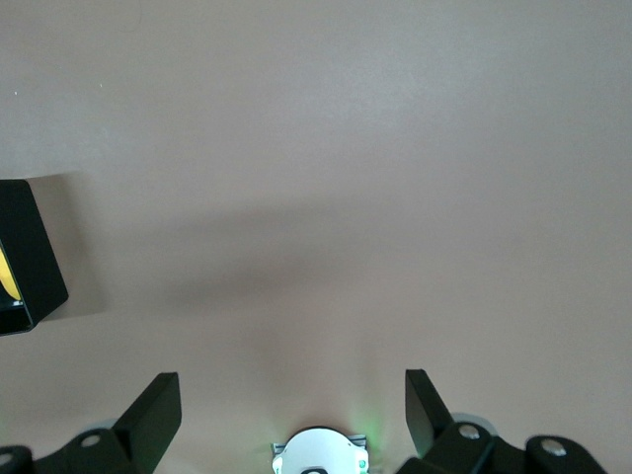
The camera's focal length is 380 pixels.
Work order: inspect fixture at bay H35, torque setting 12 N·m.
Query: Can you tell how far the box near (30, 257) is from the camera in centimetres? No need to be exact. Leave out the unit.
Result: 60
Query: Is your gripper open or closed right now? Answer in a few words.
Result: It is open.
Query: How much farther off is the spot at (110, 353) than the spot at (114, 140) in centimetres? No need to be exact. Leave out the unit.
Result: 10
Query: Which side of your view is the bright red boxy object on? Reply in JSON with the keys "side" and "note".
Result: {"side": "left", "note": "The boxy object is black with some yellow inside, not bright red."}
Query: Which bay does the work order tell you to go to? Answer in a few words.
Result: Bay H35
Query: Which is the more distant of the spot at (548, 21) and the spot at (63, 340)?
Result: spot at (63, 340)
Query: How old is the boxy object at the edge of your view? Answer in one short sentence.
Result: I can't tell its age from a photo.
